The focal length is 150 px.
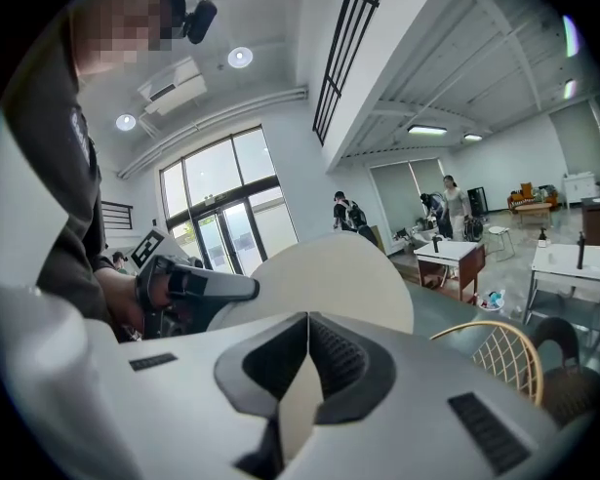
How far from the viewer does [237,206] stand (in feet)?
12.144

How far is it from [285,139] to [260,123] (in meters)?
1.095

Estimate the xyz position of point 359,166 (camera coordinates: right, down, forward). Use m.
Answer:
(1.609, -2.015, 3.589)

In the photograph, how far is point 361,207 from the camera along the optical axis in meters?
3.581

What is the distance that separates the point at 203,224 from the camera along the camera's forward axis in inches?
143.40

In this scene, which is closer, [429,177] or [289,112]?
[289,112]

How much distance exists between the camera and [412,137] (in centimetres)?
293.3

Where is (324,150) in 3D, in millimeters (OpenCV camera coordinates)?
(563, -2111, 3133)

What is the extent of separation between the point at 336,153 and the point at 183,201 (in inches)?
166.94

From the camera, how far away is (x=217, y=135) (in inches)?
134.10

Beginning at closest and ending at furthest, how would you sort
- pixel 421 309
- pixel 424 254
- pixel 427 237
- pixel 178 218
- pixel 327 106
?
pixel 421 309 → pixel 424 254 → pixel 327 106 → pixel 427 237 → pixel 178 218

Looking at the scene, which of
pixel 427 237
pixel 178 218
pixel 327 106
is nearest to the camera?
pixel 327 106

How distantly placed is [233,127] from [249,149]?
2.756 ft

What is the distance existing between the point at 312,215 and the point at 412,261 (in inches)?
103.27

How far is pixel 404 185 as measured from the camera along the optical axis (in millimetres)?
3896

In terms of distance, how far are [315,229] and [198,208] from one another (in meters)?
3.240

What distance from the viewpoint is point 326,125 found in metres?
2.780

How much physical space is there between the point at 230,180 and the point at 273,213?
153.0cm

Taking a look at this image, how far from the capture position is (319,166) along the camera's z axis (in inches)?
137.72

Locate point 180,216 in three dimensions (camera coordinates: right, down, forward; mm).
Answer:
(-3430, -686, 3578)

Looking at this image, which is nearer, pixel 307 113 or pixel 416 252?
pixel 416 252

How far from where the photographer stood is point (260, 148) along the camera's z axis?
12.079 ft
